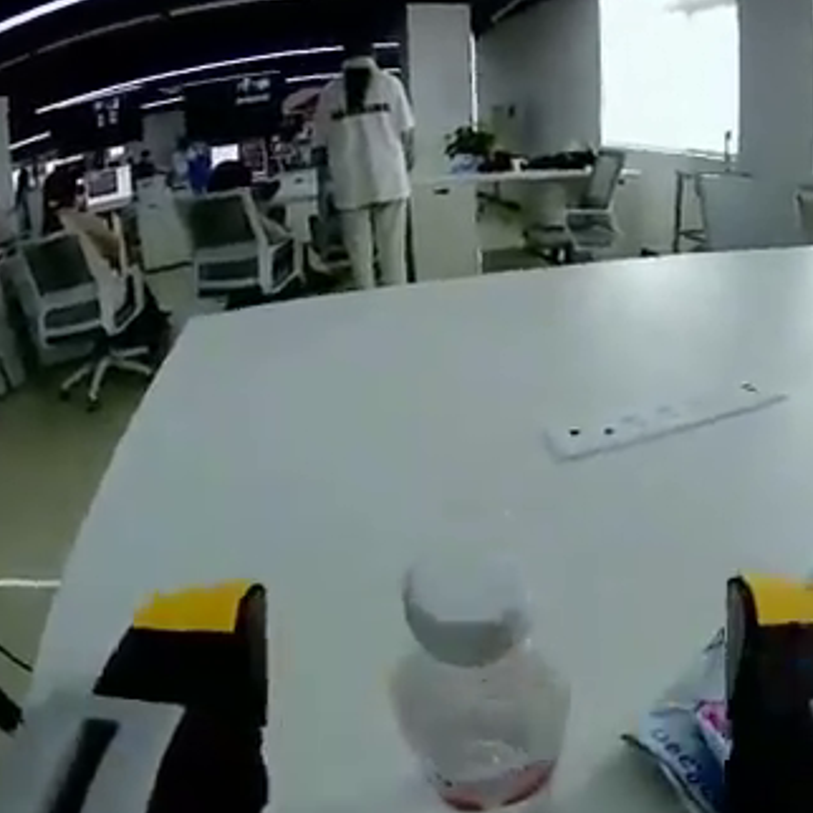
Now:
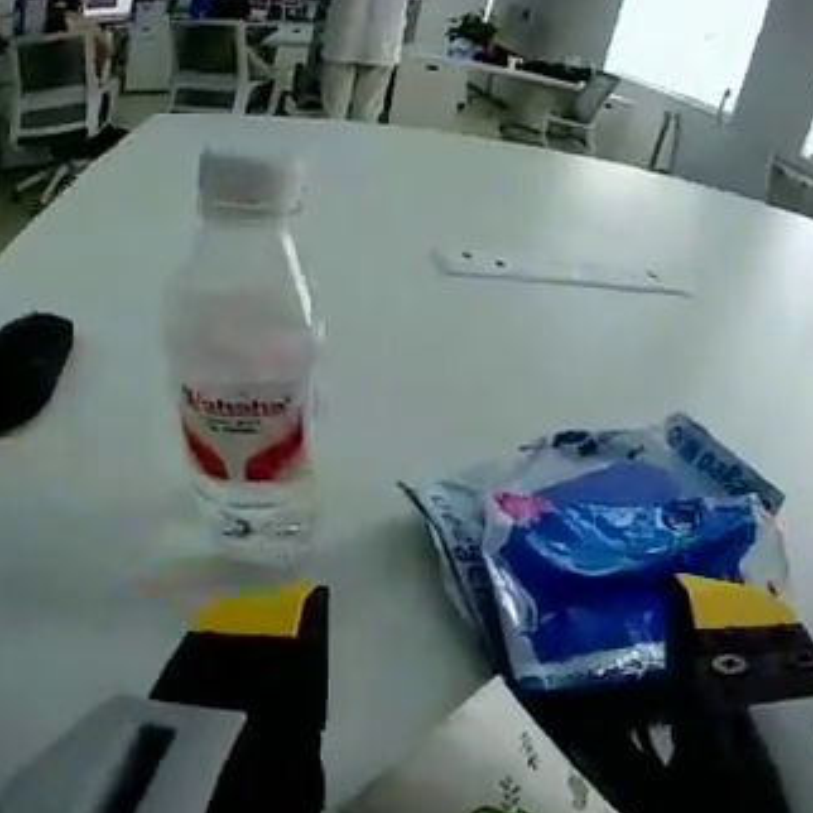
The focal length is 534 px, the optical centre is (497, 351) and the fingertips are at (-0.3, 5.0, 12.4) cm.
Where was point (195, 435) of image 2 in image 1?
[451, 795]
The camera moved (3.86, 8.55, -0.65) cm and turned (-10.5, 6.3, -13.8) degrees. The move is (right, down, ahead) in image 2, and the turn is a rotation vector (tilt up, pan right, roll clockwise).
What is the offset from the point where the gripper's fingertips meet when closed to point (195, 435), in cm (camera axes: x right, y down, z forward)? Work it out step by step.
Same point in image 1: (451, 795)
Lens distortion: too large to triangulate
Depth by eye: about 15.8 cm
Right of the camera: about -10.2 cm
Down from the camera: about 2.8 cm
From the fingertips = (right, down, depth) - fingertips = (-10.2, 2.8, 15.8) - (-0.3, 5.0, 12.4) = (-9.9, -2.2, 3.4) cm
Would closing now pinch that exact spot? no
